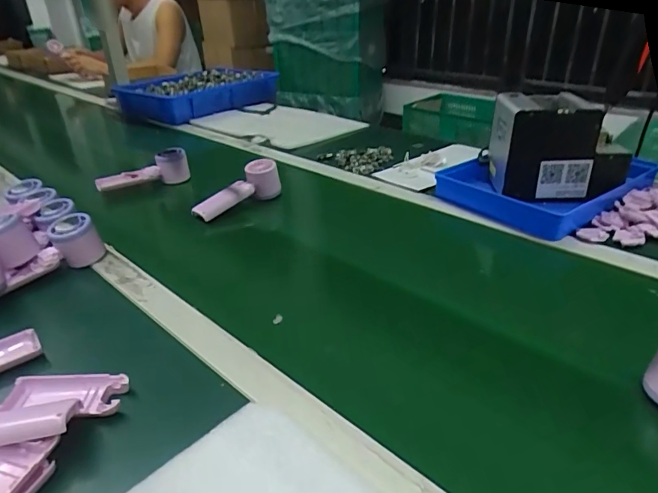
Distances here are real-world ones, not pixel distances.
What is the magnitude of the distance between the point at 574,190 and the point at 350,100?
89.59 inches

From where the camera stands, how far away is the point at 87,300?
56.7cm

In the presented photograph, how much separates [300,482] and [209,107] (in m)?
1.299

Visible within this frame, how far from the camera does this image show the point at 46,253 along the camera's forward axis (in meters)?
0.616

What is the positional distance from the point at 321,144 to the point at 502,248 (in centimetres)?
54.3

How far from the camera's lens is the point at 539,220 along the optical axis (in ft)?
2.146

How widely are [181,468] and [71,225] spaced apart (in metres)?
0.419

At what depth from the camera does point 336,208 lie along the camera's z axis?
2.866 feet

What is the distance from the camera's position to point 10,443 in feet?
1.164

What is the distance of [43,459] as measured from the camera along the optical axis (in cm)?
35.4

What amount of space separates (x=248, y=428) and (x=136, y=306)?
9.94 inches

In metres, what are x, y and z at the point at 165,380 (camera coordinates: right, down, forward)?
(-0.157, 0.129, 0.450)

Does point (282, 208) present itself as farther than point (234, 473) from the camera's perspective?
Yes

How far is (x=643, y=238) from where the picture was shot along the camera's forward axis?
632mm

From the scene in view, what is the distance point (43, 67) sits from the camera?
93.48 inches

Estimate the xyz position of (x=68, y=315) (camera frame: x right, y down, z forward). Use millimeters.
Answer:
(-305, 81, 548)

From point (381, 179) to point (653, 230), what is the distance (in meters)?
0.433

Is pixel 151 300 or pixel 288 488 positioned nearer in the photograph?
pixel 288 488

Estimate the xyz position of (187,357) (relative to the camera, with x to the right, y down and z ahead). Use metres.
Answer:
(-0.143, 0.112, 0.472)

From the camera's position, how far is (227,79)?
1480 millimetres

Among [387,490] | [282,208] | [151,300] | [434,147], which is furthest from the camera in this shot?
[434,147]

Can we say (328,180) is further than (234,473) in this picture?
Yes

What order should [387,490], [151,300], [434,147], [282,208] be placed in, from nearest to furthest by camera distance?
[387,490] < [151,300] < [282,208] < [434,147]
